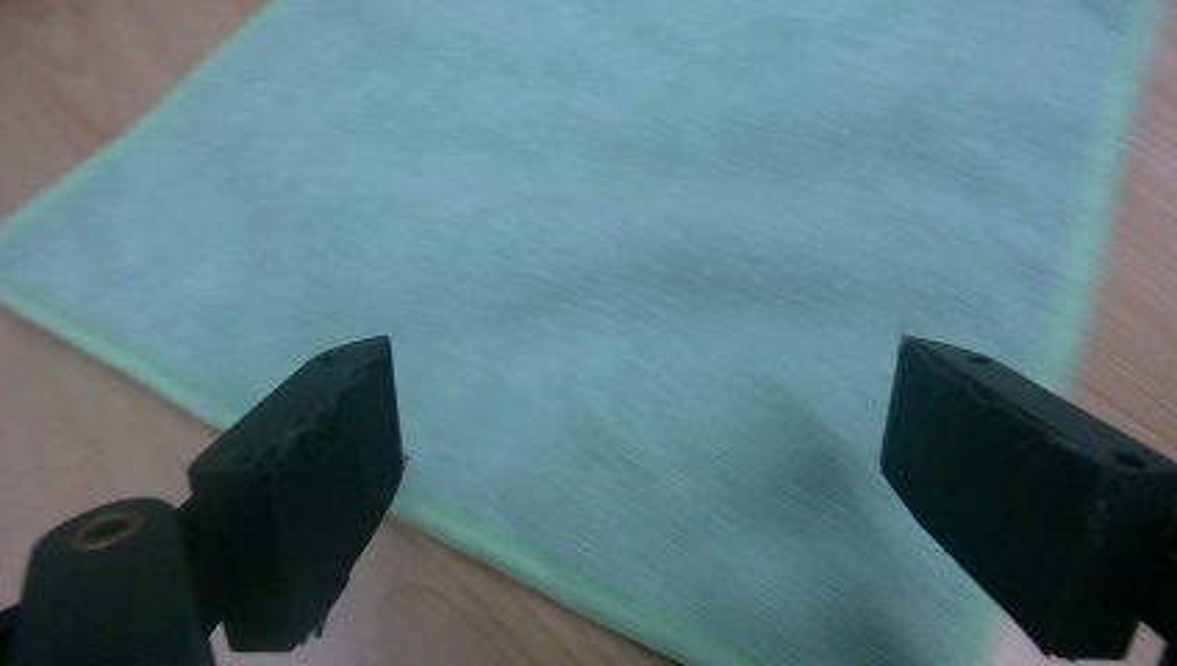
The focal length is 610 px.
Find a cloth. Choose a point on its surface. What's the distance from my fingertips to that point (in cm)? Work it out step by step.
Where the fingertips would meet: at (635, 367), depth ≈ 11.2 cm
Cloth: at (667, 251), depth ≈ 15.2 cm
Ahead = object depth - fingertip depth = 15.2 - 11.2 = 4.0 cm
Right of the fingertips ≈ 1.1 cm
Down from the fingertips ≈ -2.7 cm
Distance = sqrt(ahead^2 + right^2 + down^2) = sqrt(4.0^2 + 1.1^2 + (-2.7)^2) = 4.9 cm
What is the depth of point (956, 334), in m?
0.137
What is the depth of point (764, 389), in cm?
13.5
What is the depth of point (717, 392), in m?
0.136
